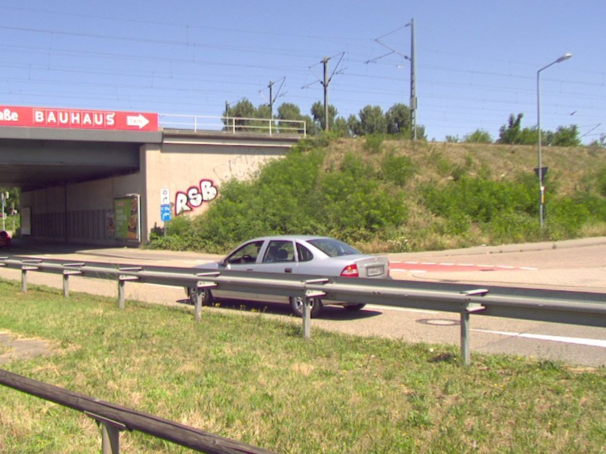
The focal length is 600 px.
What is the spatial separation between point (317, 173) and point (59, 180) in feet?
71.6

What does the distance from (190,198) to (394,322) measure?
26779 millimetres

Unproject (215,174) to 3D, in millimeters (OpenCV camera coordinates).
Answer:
(-5391, -3108, 36245)

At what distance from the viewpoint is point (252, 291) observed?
8.55 metres

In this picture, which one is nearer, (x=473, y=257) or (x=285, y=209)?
(x=473, y=257)

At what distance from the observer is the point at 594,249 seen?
93.9ft

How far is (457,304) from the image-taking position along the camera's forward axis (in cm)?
681

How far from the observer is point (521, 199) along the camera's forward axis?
125 ft

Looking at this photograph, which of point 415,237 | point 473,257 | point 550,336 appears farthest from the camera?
point 415,237

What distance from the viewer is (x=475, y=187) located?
3665cm

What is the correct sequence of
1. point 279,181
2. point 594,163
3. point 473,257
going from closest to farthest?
point 473,257 < point 279,181 < point 594,163

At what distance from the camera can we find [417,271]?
31.1 feet

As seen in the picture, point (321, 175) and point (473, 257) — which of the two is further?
point (321, 175)

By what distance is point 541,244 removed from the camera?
30.5 meters

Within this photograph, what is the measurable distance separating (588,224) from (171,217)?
22823 millimetres

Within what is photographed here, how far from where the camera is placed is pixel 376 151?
3858 centimetres

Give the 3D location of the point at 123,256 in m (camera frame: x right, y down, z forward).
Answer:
(-9.73, 1.54, 31.33)

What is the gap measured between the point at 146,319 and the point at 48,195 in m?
44.7

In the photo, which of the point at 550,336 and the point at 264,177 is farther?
the point at 264,177

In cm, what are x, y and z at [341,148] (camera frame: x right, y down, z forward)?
(233, -485, 3882)

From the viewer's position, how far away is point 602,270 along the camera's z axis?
20.7m

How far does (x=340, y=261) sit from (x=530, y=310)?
5.02 meters

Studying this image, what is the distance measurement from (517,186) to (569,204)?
2.99 metres
